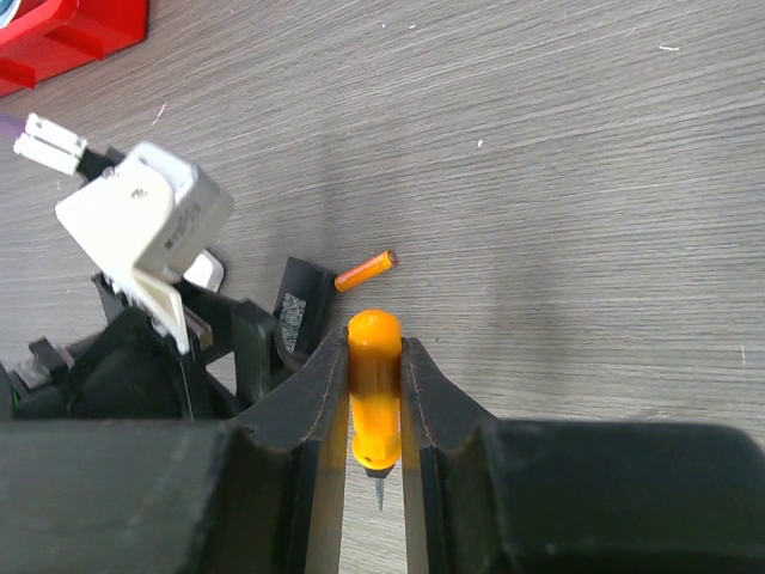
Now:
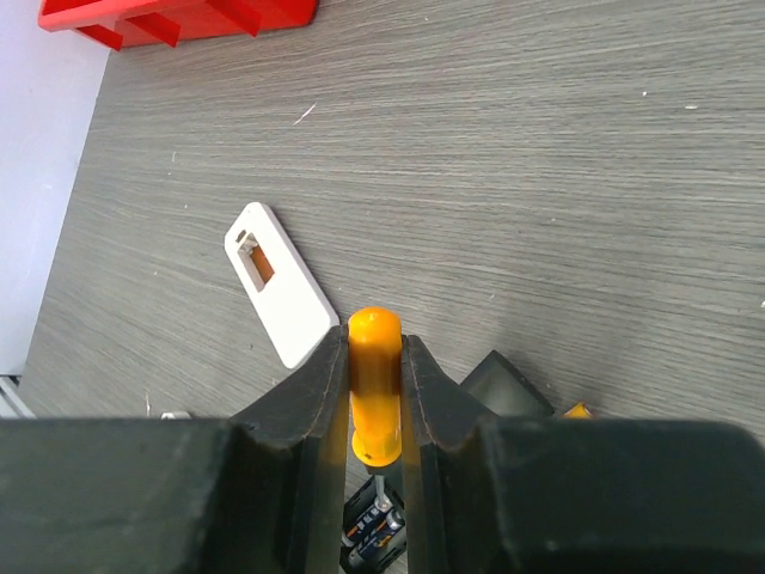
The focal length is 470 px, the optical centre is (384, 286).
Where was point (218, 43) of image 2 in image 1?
[73, 76]
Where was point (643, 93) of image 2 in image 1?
[383, 26]
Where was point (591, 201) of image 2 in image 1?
[368, 112]
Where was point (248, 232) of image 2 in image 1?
hidden
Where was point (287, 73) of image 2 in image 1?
[137, 84]
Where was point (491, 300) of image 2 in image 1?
[323, 207]
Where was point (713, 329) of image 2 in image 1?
[456, 172]
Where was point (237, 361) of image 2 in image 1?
hidden
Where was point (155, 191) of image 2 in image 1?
[51, 221]
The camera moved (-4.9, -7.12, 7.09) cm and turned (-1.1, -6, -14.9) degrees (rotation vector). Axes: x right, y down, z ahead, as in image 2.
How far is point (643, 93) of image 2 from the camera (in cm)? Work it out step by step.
In image 1: (383, 26)
Lens distortion: small
Without the rotation = (383, 26) rotated by (1.1, 6, 14.9) degrees = (502, 26)
Parallax in x = 502 − 643 = -141 px
Pixels from centre = 502 − 384 = 118 px
Depth = (focal length × move right − pixels from centre × move ahead) / parallax = (470 × (-4.9) − 118 × 7.09) / (-141) = (-2303 − 836.62) / (-141) = -3139.62 / (-141) = 22.3 cm
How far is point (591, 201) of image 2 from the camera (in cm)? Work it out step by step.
In image 1: (368, 112)
Lens distortion: small
Without the rotation = (368, 112) rotated by (1.1, 6, 14.9) degrees = (464, 109)
Parallax in x = 464 − 591 = -127 px
Pixels from centre = 464 − 384 = 80 px
Depth = (focal length × move right − pixels from centre × move ahead) / parallax = (470 × (-4.9) − 80 × 7.09) / (-127) = (-2303 − 567.2) / (-127) = -2870.2 / (-127) = 22.6 cm
